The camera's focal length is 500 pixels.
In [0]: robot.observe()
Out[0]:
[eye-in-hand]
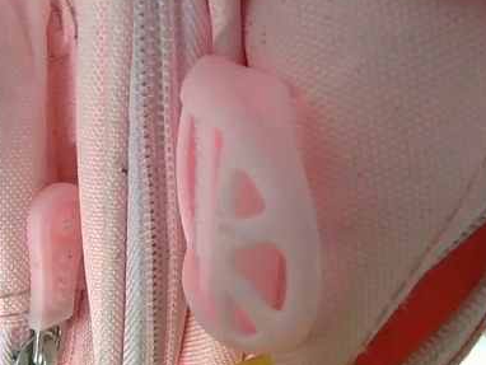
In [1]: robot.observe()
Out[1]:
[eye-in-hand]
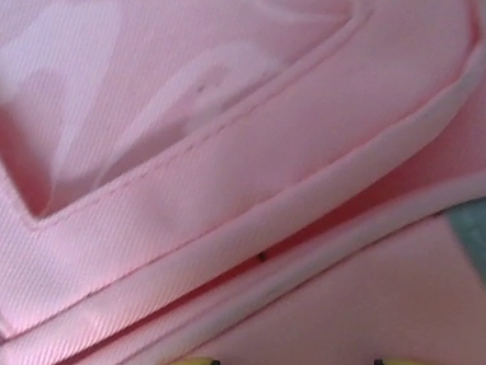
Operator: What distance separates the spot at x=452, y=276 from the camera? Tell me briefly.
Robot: Roughly 0.090 m from the viewpoint.
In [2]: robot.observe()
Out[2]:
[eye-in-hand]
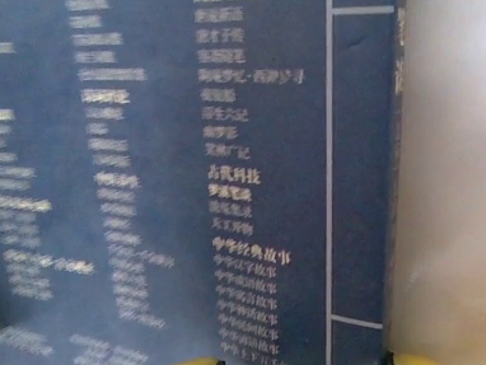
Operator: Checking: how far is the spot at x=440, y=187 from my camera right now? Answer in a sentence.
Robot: I'd say 0.083 m.
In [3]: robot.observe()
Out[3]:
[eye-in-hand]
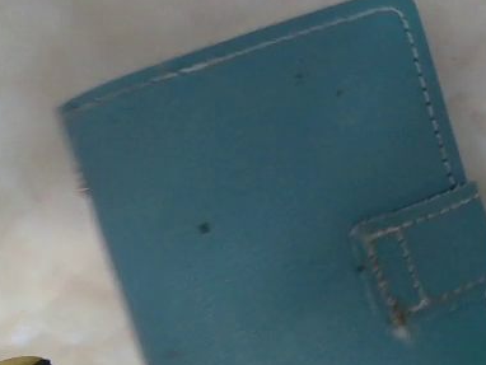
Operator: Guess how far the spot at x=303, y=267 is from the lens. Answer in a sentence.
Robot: I'd estimate 0.100 m.
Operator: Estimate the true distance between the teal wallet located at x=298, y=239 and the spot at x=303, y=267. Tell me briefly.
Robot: Close to 0.006 m.
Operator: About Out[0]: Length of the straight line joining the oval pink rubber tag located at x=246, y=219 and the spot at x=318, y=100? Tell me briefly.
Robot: Around 0.020 m.
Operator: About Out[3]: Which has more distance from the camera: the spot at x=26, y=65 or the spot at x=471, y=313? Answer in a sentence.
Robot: The spot at x=26, y=65 lies farther out.
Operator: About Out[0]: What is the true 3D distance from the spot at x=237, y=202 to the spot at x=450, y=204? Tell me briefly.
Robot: ~0.030 m
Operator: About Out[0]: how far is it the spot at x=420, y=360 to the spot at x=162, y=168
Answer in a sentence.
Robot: It's about 0.054 m.
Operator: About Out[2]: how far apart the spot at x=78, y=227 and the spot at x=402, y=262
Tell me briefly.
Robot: approx 0.071 m
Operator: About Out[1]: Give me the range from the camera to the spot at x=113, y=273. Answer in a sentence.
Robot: It's roughly 0.099 m from the lens.
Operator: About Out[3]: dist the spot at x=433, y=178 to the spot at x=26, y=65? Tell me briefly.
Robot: Estimated: 0.096 m.
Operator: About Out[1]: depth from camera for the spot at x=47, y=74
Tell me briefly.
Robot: About 0.106 m.
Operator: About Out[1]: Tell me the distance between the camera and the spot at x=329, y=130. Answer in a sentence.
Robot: The spot at x=329, y=130 sits about 0.094 m away.
